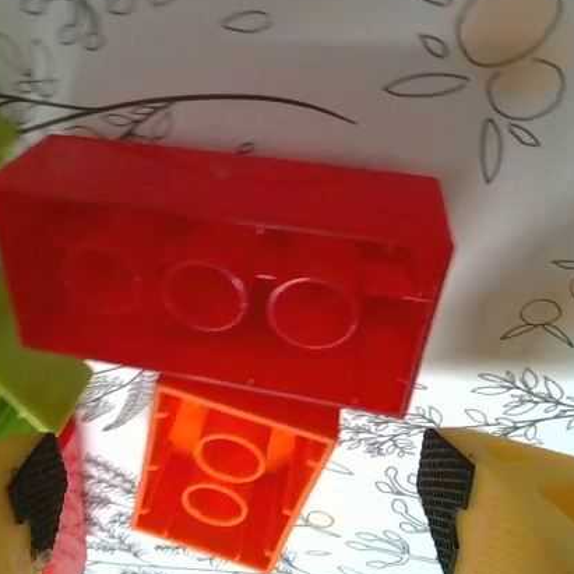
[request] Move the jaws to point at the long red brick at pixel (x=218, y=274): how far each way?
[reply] left: 4 mm, then up: 35 mm
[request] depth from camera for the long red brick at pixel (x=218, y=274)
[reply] 79 mm
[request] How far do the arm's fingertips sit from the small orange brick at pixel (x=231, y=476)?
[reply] 11 mm
